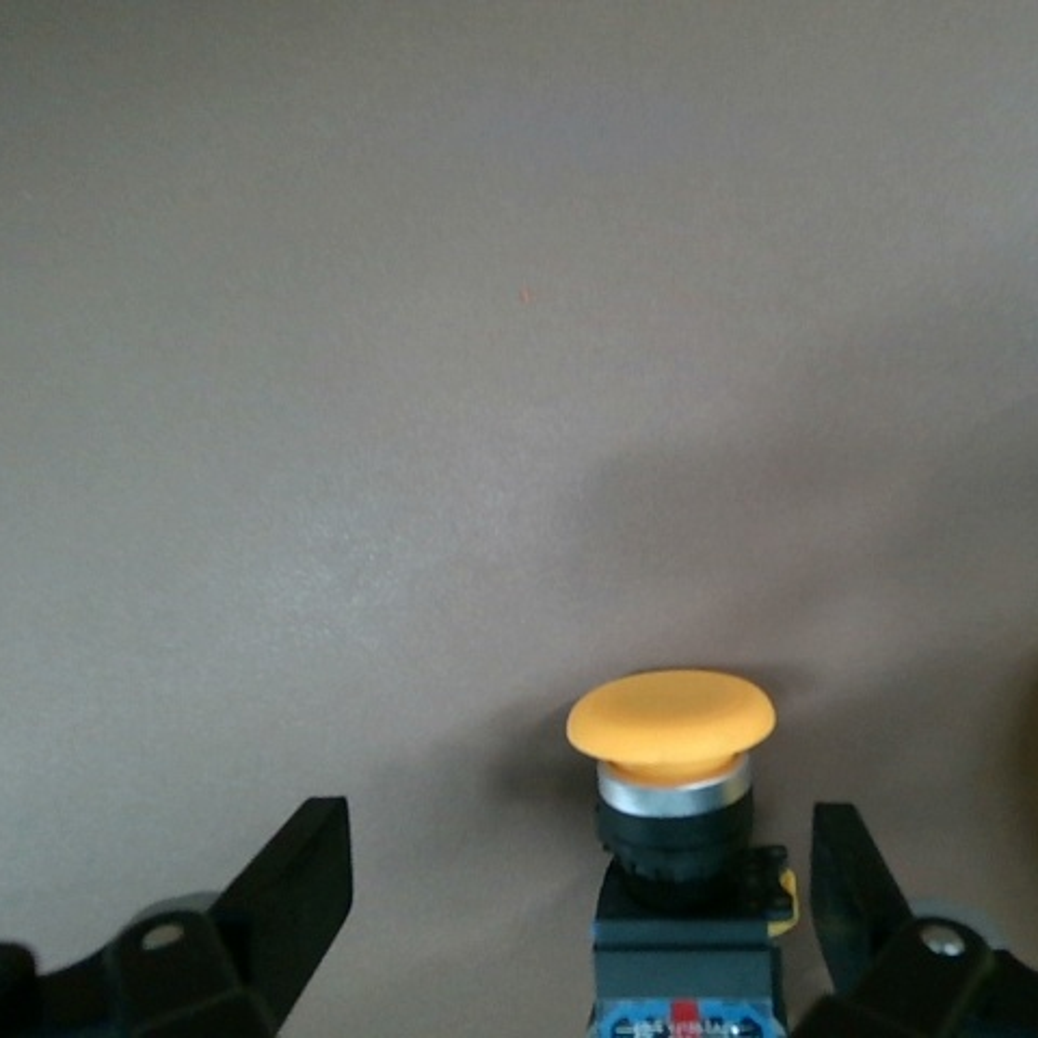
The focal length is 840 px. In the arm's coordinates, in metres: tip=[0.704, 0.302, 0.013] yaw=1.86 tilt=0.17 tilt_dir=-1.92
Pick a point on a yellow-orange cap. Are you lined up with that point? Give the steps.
Yellow-orange cap: pixel (667, 725)
Spot straight below the gripper: (590, 826)
Offset right in the image ~ 0.017 m
Offset up in the image ~ 0.024 m
Image right, in the arm's axes = (cos(yaw), sin(yaw)) = (cos(1.86), sin(1.86)) = (-0.285, 0.958)
Image up, in the arm's axes = (-sin(yaw), cos(yaw)) = (-0.958, -0.285)
Move = offset right * image right + offset up * image up = 0.017 * (-0.285, 0.958) + 0.024 * (-0.958, -0.285) = (-0.028, 0.009) m
New position = tip + move = (0.704, 0.302) + (-0.028, 0.009) = (0.676, 0.311) m
Length of the move = sqrt((-0.028)**2 + 0.009**2) = 0.029 m
Lined up (within 0.02 m)? 0.029 >= 0.02, so no
